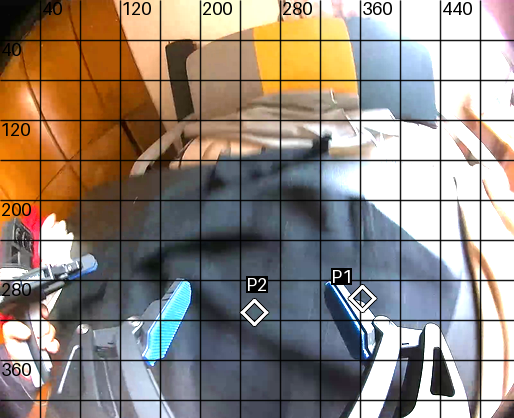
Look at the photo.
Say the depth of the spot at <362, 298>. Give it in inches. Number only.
5.6

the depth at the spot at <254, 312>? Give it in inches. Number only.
6.3

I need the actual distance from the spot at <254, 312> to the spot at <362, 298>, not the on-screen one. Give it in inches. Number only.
3.7

